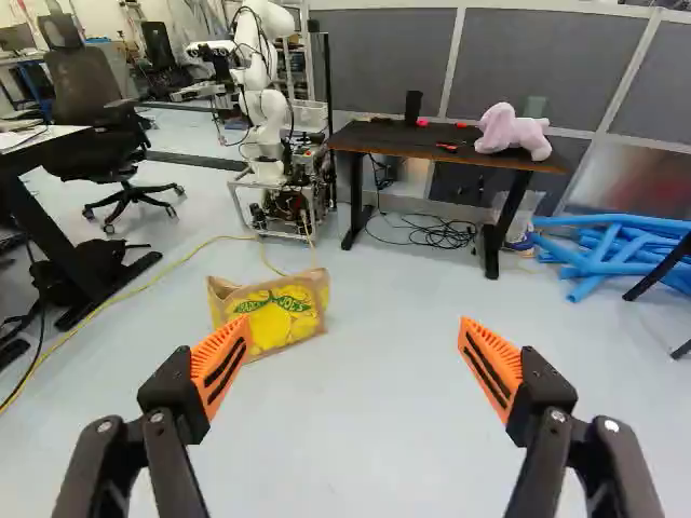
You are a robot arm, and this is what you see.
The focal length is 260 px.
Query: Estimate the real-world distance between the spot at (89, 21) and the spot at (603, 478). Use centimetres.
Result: The distance is about 766.9 centimetres.
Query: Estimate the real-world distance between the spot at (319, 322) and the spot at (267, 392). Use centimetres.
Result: The distance is about 32.6 centimetres.
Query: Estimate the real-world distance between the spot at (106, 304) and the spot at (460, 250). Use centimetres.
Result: The distance is about 196.3 centimetres.
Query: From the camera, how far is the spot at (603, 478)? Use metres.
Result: Its depth is about 0.092 metres.
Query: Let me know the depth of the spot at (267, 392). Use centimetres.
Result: 97.8 centimetres, roughly.
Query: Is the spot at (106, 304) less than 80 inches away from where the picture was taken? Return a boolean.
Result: true
